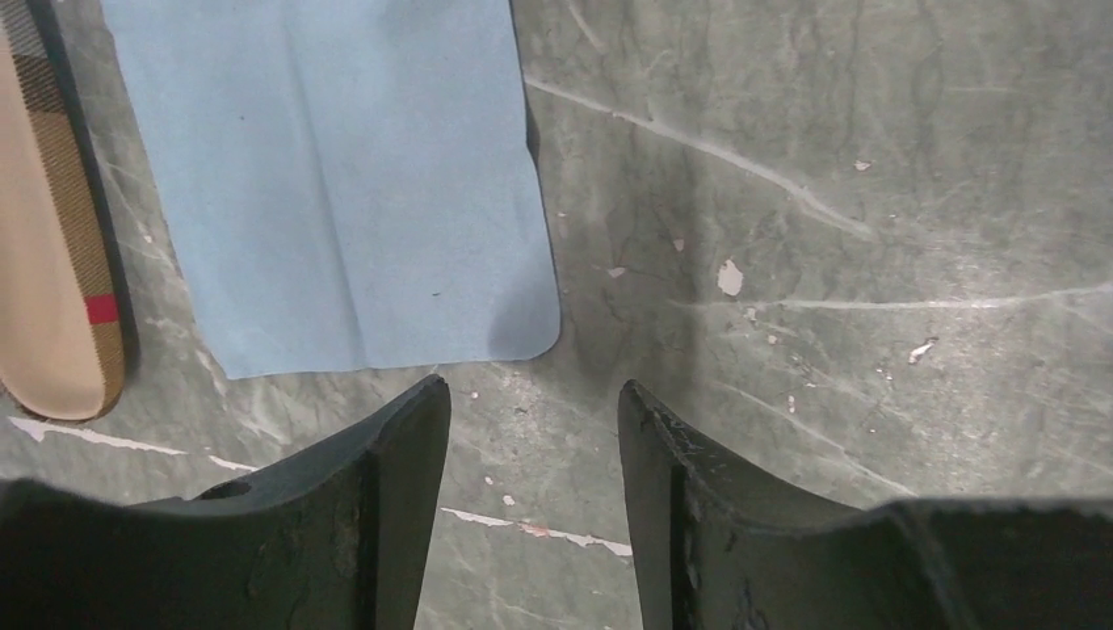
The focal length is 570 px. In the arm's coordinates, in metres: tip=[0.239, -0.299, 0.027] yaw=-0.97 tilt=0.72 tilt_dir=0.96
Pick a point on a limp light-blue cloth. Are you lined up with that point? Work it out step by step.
Limp light-blue cloth: at (330, 112)
Going straight down, the gripper lands at: (548, 369)
Gap right in the picture ≈ -0.065 m
Gap up in the picture ≈ 0.071 m
Picture right, in the arm's axes = (cos(yaw), sin(yaw)) = (cos(-0.97), sin(-0.97)) = (0.565, -0.825)
Picture up, in the arm's axes = (-sin(yaw), cos(yaw)) = (0.825, 0.565)
Move = gap right × picture right + gap up × picture up = -0.065 × (0.565, -0.825) + 0.071 × (0.825, 0.565) = (0.022, 0.094) m
Target = tip + move = (0.239, -0.299) + (0.022, 0.094) = (0.261, -0.205) m
Distance to move = √(0.022² + 0.094²) = 0.097 m
Lined up (within 0.02 m)? 0.097 ≥ 0.02, so no
